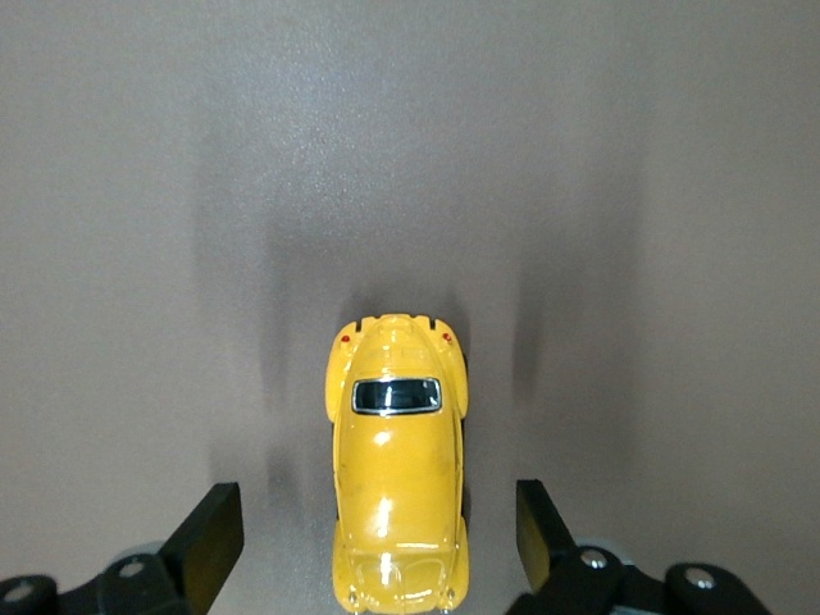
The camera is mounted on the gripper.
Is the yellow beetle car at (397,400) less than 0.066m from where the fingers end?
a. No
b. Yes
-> b
